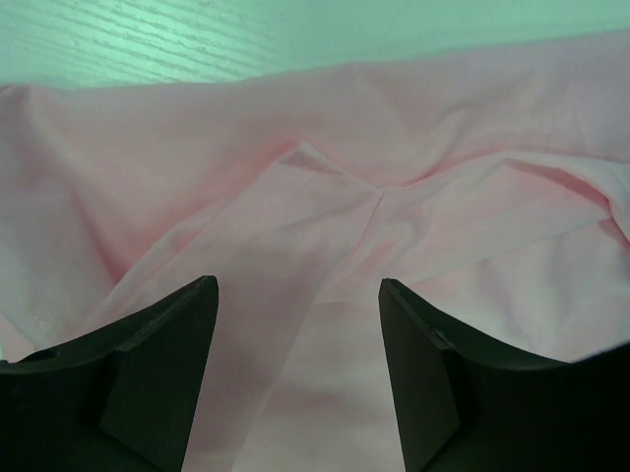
If I'm looking through this camera, how far away is the spot at pixel column 426, row 202? No need to be exact. Answer in a sentence.
Answer: Its depth is about 8 inches.
Give me the depth of the spot at pixel column 177, row 224. No need to be exact. Tell me briefly.
Answer: Maybe 7 inches.
For the spot at pixel column 488, row 68 and the spot at pixel column 18, row 242, how much farther from the camera is the first? No need to be exact. Tell me briefly.
Answer: Around 2 inches, I think.
Check if the spot at pixel column 523, row 238 is closer to camera than the spot at pixel column 330, row 243.
Answer: nope
In this picture, how far from the camera is the spot at pixel column 218, row 200? No need to be exact. Answer in a sentence.
Answer: I'd estimate 7 inches.
How far apart are the spot at pixel column 330, row 243 and the spot at pixel column 523, row 238 in real space, point to point? No need to be exact. Tell me briefly.
Answer: Somewhere around 5 inches.
What's the 3D distance the spot at pixel column 18, row 242 to the spot at pixel column 218, row 200? No need to be exact. Tell me briefly.
Answer: Best guess: 3 inches.
